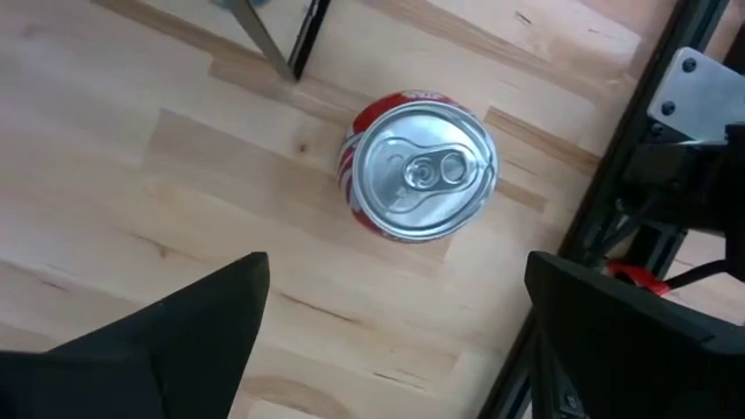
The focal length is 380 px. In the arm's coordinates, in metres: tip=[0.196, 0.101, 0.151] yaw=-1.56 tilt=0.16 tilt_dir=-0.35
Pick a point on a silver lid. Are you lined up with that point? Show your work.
Silver lid: pixel (425, 158)
Going straight down, the gripper lands at: (390, 234)
Gap right in the picture ~ 0.013 m
Gap up in the picture ~ 0.029 m
Picture right, in the arm's axes = (cos(yaw), sin(yaw)) = (cos(-1.56), sin(-1.56)) = (0.011, -1.000)
Picture up, in the arm's axes = (-sin(yaw), cos(yaw)) = (1.000, 0.011)
Move = gap right * picture right + gap up * picture up = 0.013 * (0.011, -1.000) + 0.029 * (1.000, 0.011) = (0.029, -0.013) m
Target = tip + move = (0.196, 0.101) + (0.029, -0.013) = (0.225, 0.088) m
Distance to move = sqrt(0.029**2 + (-0.013)**2) = 0.032 m
Lined up (within 0.02 m)? 0.032 >= 0.02, so no
